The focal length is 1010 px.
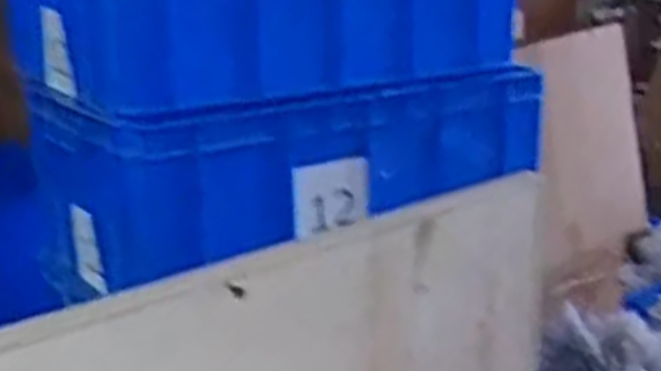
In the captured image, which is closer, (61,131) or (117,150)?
(117,150)

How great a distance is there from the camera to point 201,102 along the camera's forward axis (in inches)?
47.17

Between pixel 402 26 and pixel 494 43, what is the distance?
0.473 feet

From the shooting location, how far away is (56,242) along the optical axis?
1396mm

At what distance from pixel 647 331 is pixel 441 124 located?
3.546 feet

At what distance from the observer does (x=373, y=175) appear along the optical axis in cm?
126.4

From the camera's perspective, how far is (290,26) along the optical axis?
1.198 meters

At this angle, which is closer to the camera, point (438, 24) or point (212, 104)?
point (212, 104)

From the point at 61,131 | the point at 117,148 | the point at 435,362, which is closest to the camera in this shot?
the point at 435,362

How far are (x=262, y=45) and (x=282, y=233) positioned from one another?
0.735 feet

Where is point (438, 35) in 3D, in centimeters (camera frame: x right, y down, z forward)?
(14.8, -20.5, 137.0)

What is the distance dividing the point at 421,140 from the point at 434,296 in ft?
1.876

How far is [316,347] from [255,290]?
0.074m

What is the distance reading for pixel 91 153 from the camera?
1.168 m

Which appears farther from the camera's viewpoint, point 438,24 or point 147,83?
point 438,24

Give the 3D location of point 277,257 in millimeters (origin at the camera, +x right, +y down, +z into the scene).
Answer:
(-31, 43, 605)

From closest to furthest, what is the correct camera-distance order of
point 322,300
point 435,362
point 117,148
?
1. point 322,300
2. point 435,362
3. point 117,148

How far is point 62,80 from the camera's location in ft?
4.240

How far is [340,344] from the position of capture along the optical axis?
26.27 inches

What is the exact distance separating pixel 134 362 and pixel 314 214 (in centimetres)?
65.9

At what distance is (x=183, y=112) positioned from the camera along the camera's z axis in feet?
3.712

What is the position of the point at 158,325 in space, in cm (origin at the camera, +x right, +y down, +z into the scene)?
(-9.5, 7.8, 57.2)

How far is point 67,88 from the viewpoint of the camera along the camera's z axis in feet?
4.201
